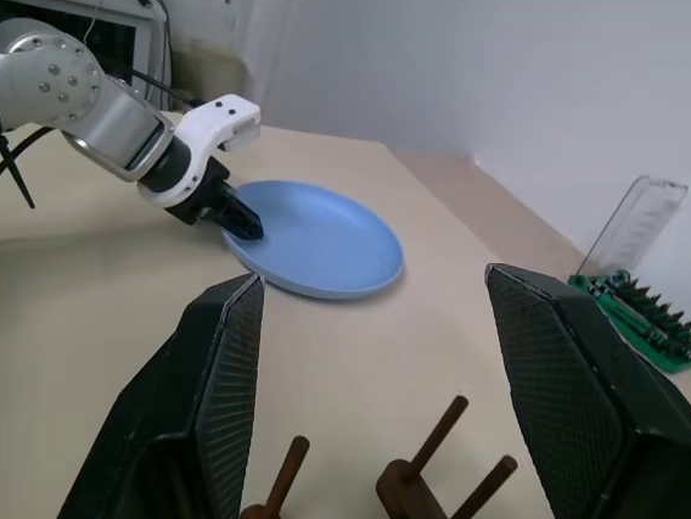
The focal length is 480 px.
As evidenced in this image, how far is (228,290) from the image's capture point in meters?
0.084

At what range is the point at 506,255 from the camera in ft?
2.129

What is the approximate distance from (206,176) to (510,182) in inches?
23.19

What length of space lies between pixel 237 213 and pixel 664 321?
1.753ft

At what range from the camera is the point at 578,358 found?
2.65 inches

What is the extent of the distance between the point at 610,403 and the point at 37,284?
395mm

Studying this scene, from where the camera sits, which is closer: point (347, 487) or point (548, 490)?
point (548, 490)

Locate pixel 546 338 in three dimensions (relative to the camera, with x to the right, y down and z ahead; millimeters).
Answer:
(32, 12, 76)

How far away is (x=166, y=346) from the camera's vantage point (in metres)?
0.070

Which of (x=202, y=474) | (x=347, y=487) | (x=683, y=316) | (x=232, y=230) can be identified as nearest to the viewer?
(x=202, y=474)

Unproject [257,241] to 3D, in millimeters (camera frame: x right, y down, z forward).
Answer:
(-86, -17, 470)

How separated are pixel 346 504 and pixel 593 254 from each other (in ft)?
1.735

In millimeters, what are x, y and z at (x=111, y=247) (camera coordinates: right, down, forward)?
(-202, -10, 408)

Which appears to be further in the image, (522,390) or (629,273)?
(629,273)

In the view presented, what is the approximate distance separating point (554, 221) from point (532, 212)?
0.138 feet

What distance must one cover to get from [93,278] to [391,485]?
27.2 cm

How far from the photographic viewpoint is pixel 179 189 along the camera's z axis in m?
0.386

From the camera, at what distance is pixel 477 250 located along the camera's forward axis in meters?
0.625

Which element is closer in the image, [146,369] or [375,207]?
[146,369]

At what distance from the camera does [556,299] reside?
77 mm

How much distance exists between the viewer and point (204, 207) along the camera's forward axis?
0.420 meters

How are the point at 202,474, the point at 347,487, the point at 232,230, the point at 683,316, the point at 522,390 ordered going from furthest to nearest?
1. the point at 683,316
2. the point at 232,230
3. the point at 347,487
4. the point at 522,390
5. the point at 202,474

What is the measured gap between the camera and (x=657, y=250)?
25.57 inches
